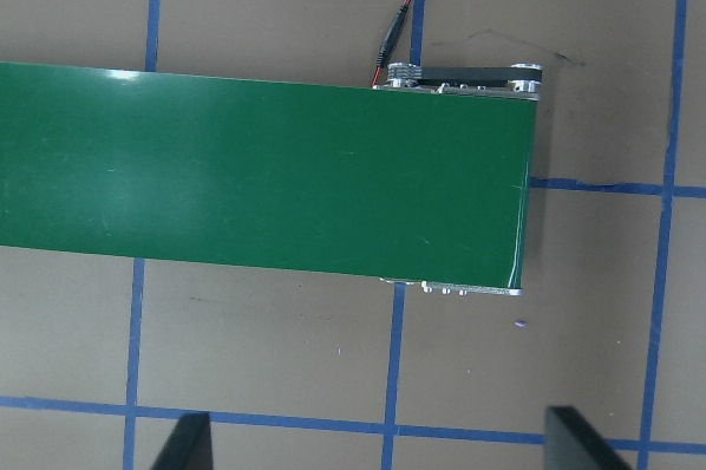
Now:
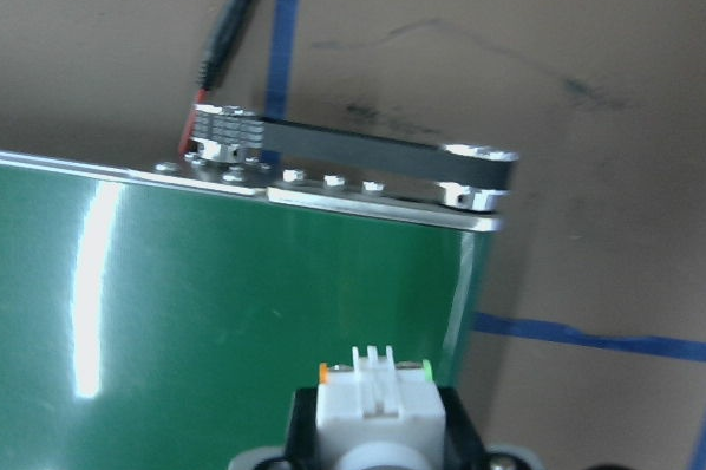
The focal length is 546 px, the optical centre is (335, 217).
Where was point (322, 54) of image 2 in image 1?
[436, 49]
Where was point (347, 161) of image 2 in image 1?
[465, 78]
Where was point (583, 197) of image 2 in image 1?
[573, 110]
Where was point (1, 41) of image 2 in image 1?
[274, 54]
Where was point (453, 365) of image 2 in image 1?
[526, 165]
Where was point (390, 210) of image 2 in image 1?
[492, 93]
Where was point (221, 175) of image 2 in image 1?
[412, 89]
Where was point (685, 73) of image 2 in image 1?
[612, 45]
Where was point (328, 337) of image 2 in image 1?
[468, 155]
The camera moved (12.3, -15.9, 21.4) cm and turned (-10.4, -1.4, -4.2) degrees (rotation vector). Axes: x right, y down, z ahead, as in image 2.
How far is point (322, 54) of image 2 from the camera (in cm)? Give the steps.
Same point in image 1: (436, 49)
Lens distortion: small
Corrected for the turn = (436, 49) rotated by (10.4, 1.4, 4.2) degrees = (475, -59)
Disparity in x = 475 - 322 = 153 px
Pixels from centre = 475 - 335 = 140 px
Depth = (focal length * move right - pixels from centre * move ahead) / disparity = (546 * 12.3 - 140 * 21.4) / 153 = (6715.8 - 2996) / 153 = 3719.8 / 153 = 24.3 cm
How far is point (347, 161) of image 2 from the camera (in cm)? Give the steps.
Same point in image 1: (465, 78)
Lens distortion: small
Corrected for the turn = (465, 78) rotated by (10.4, 1.4, 4.2) degrees = (503, -24)
Disparity in y = -24 - 161 = -185 px
Pixels from centre = -24 - 217 = -241 px
Depth = (focal length * move down - pixels from centre * move ahead) / disparity = (546 * (-15.9) - (-241) * 21.4) / (-185) = (-8681.4 - (-5157.4)) / (-185) = -3524 / (-185) = 19.0 cm
